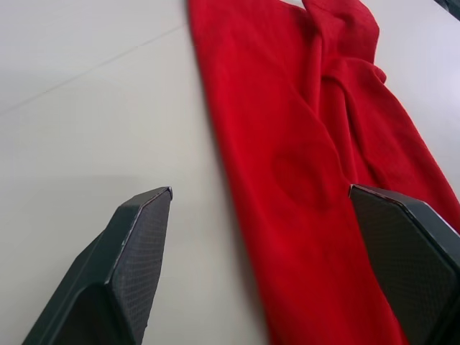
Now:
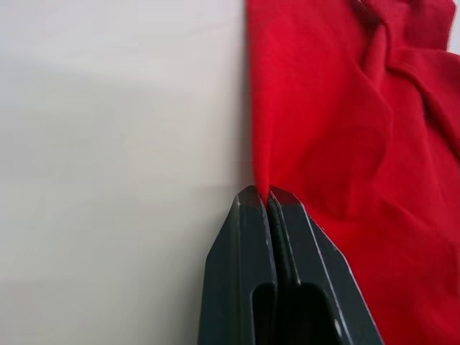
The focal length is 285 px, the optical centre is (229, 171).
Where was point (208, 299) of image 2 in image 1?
on the gripper
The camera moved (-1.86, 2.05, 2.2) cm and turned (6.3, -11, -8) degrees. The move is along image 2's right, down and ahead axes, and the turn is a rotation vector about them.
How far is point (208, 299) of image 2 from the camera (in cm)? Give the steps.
Same point in image 1: it moves with the camera, so can't triangulate
Estimated depth ~ 5.5 cm
